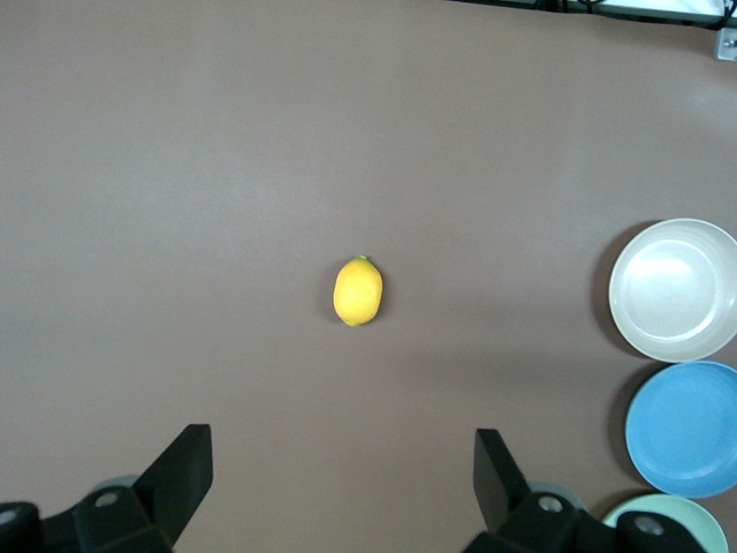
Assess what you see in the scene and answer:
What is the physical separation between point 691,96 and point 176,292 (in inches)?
30.06

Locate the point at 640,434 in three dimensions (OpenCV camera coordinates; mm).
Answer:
(386, 220, 635)

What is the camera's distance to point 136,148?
60.7cm

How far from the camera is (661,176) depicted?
618 millimetres

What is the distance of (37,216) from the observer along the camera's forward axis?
61.2 centimetres

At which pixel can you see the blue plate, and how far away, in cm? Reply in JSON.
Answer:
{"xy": [685, 429], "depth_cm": 63.8}

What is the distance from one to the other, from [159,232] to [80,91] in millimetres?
216

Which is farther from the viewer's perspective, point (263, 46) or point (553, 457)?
point (553, 457)

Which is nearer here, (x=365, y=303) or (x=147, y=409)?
(x=365, y=303)

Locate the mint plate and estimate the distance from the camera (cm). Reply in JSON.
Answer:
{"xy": [693, 516], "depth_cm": 63.4}

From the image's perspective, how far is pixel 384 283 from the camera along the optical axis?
24.57 inches

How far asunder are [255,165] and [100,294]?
282 mm

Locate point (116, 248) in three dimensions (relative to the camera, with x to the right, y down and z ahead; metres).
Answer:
(-0.355, -0.046, 0.616)

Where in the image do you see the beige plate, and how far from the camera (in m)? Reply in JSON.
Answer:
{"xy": [674, 288], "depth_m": 0.623}

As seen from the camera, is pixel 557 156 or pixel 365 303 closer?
pixel 365 303

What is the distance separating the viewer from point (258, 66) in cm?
60.1

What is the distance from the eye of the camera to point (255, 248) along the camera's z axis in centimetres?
61.8

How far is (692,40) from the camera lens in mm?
607

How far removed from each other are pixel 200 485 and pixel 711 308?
2.358ft

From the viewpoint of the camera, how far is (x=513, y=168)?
0.615m
